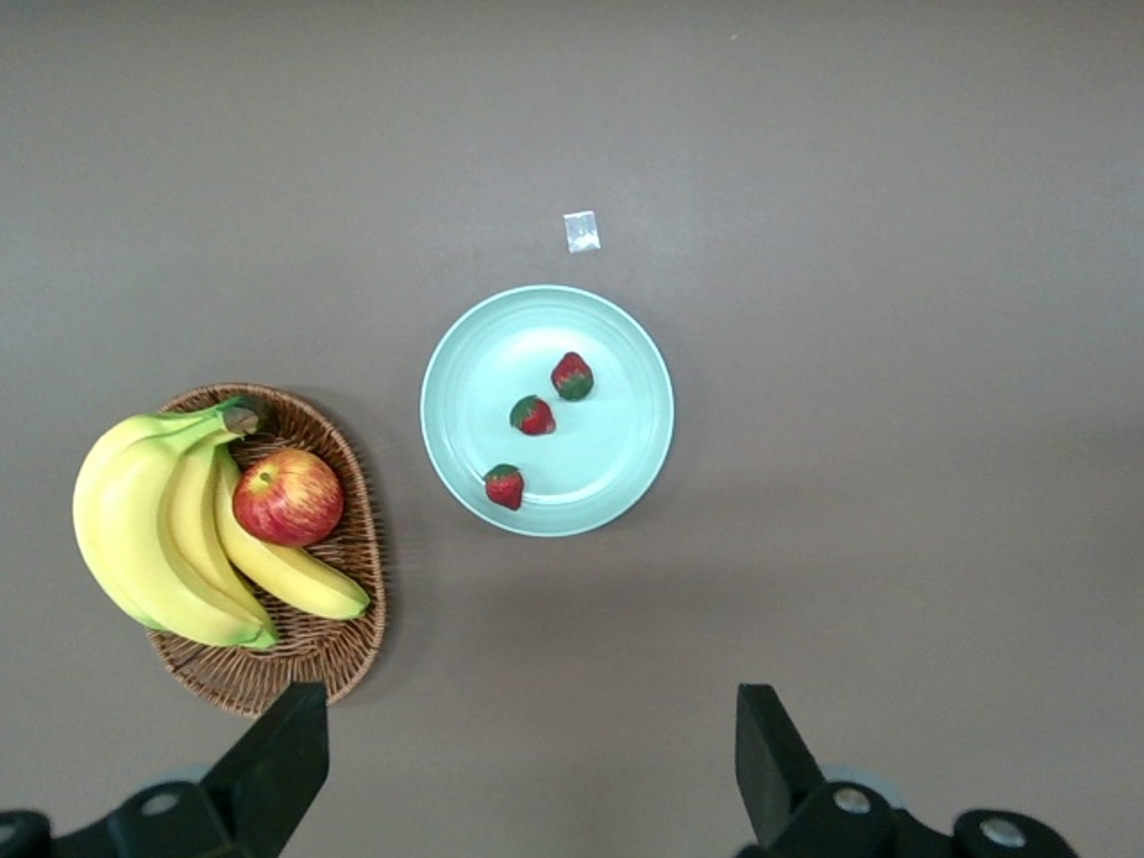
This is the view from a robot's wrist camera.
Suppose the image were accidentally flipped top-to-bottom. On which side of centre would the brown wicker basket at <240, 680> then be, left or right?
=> left
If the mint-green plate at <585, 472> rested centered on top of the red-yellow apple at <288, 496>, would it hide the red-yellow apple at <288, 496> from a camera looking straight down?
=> yes
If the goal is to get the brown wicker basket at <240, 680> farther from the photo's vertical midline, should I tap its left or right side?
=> right
